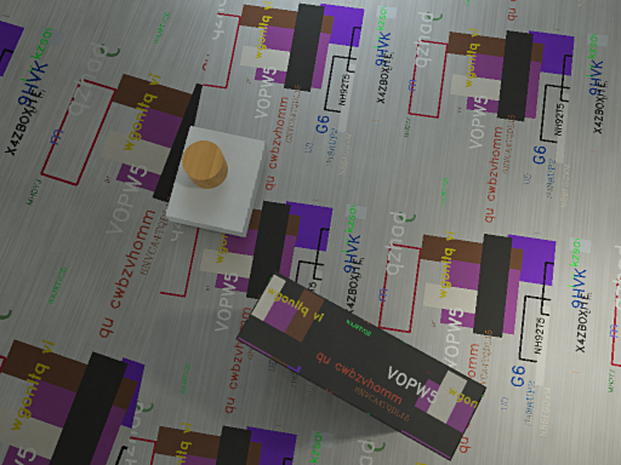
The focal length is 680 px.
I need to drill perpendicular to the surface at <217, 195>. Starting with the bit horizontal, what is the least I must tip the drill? 90 degrees.
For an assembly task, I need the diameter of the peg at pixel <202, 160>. 29 mm.
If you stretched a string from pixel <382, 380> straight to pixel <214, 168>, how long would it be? 226 mm.
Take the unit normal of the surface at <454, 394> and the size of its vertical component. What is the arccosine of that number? 0 degrees.
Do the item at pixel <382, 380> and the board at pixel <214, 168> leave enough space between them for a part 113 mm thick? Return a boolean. False
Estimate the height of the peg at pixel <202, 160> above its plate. 23 mm.
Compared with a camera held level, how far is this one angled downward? 78 degrees.
